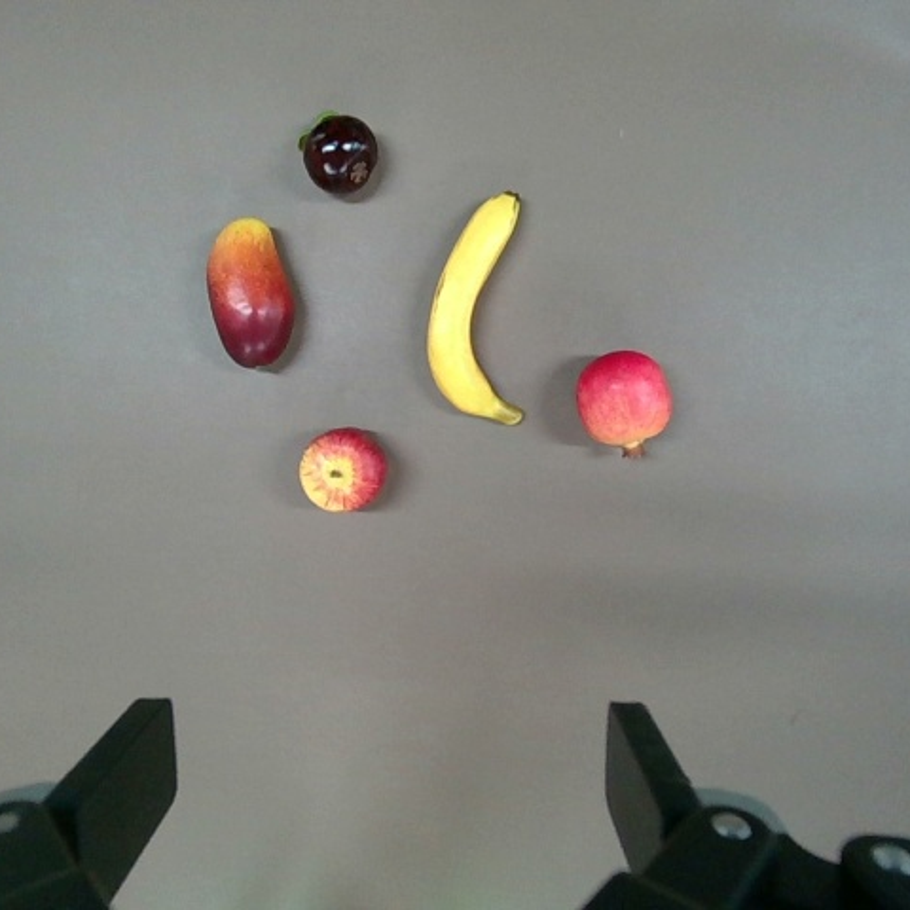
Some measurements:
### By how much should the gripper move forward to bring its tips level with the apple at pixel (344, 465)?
43 centimetres

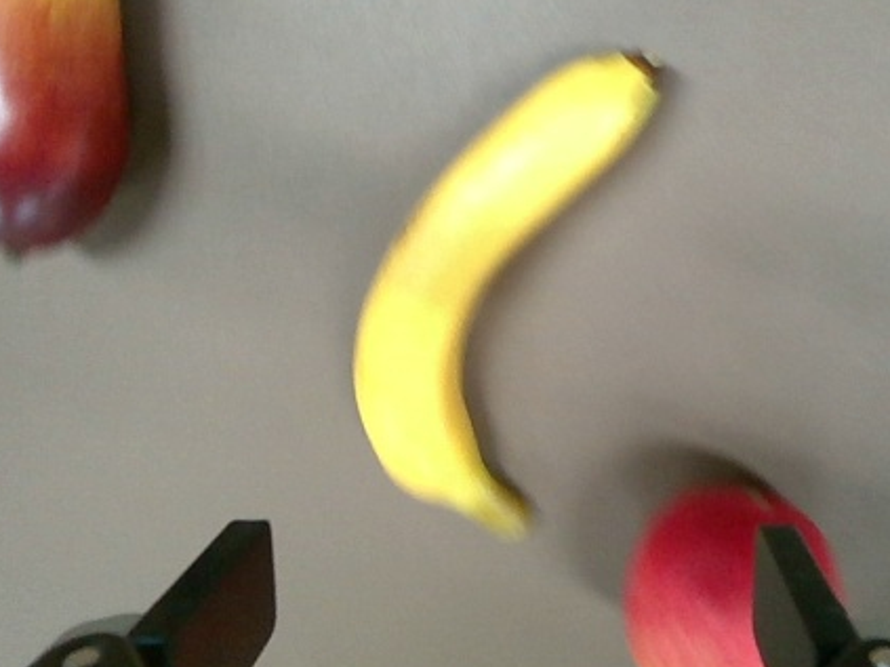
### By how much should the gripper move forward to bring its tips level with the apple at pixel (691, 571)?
10 centimetres

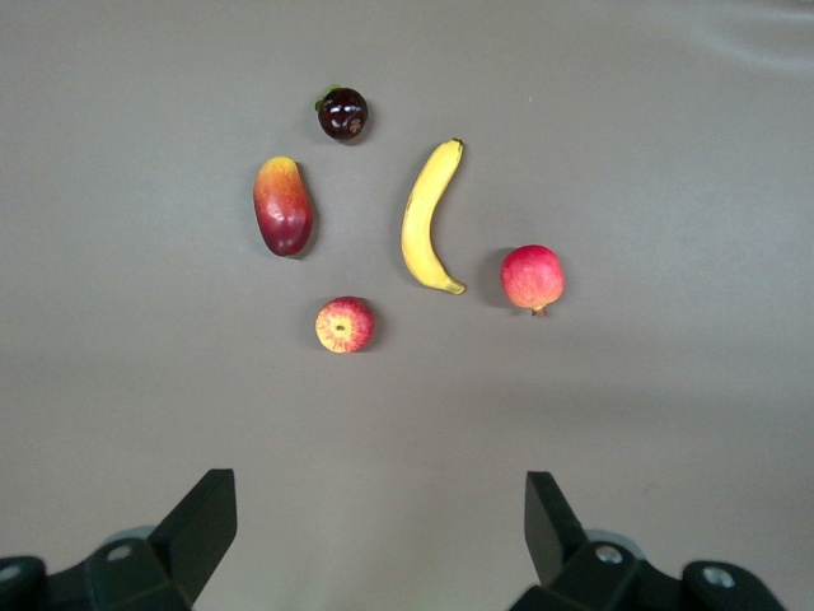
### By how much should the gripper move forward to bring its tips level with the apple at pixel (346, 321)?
43 centimetres

